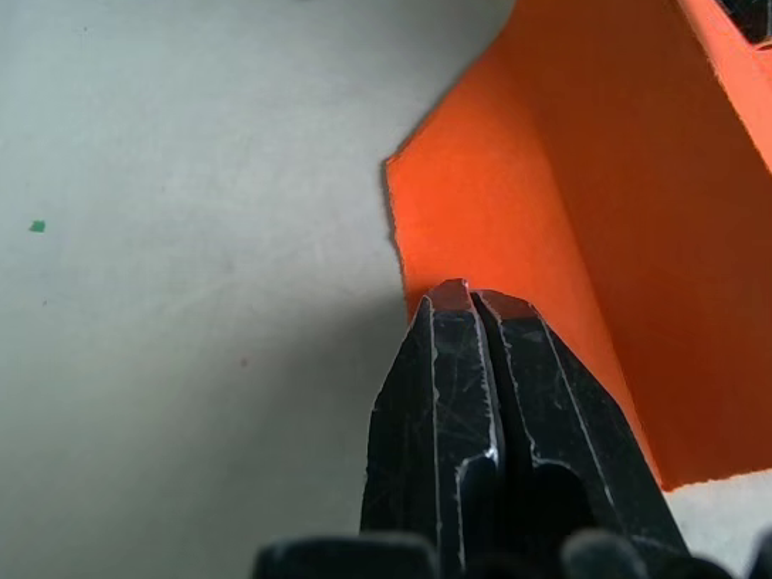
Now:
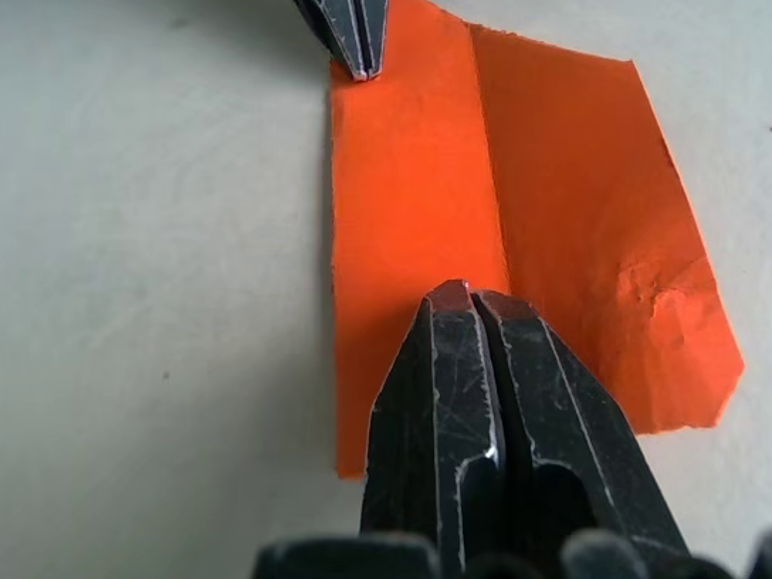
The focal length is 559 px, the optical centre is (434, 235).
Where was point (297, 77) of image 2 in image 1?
[411, 74]
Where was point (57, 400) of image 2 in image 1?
[126, 362]
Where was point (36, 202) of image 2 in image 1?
[132, 151]
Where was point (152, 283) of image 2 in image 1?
[239, 257]
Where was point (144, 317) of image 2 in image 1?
[226, 291]
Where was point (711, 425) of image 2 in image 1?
out of view
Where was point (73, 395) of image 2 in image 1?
[143, 359]
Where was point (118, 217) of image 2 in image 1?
[213, 183]
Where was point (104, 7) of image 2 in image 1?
out of view
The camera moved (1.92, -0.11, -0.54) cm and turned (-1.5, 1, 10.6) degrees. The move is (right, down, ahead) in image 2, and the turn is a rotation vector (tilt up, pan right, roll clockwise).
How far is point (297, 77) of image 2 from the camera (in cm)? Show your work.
In image 1: (411, 74)
Lens distortion: small
Corrected for the turn = (411, 74) rotated by (1.5, -1, -10.6) degrees = (370, 66)
Disparity in x = 370 - 297 = 73 px
Pixels from centre = 370 - 434 = -64 px
Depth = (focal length × move right - pixels from centre × move ahead) / disparity = (559 × 1.92 - (-64) × (-0.54)) / 73 = (1073.28 - 34.56) / 73 = 1038.72 / 73 = 14.2 cm
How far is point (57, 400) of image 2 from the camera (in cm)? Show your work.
In image 1: (126, 362)
Lens distortion: small
Corrected for the turn = (126, 362) rotated by (1.5, -1, -10.6) degrees = (143, 403)
Disparity in x = 143 - 57 = 86 px
Pixels from centre = 143 - 434 = -291 px
Depth = (focal length × move right - pixels from centre × move ahead) / disparity = (559 × 1.92 - (-291) × (-0.54)) / 86 = (1073.28 - 157.14) / 86 = 916.14 / 86 = 10.7 cm
